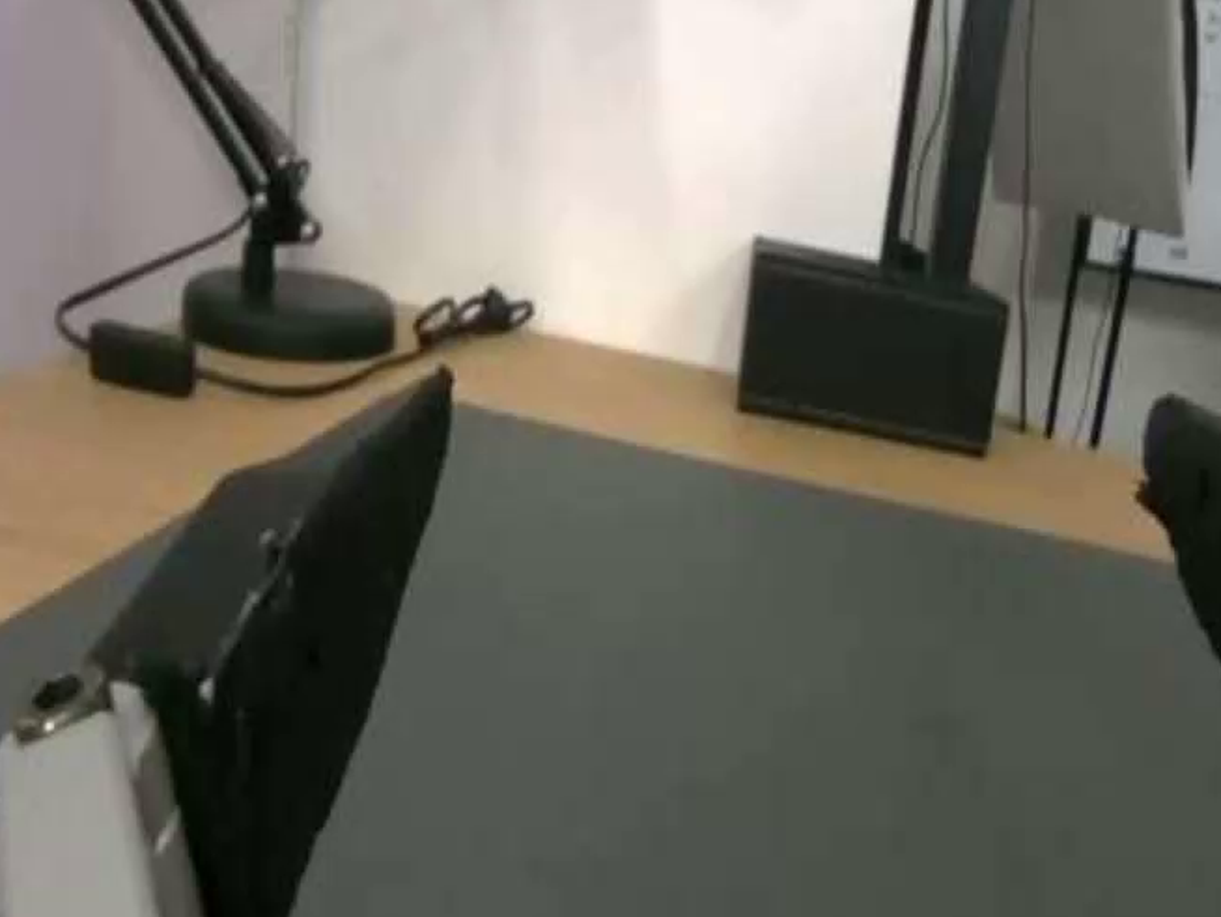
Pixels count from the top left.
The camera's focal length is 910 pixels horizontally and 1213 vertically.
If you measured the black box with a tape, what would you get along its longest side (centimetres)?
19.4
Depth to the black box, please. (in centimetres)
69.5
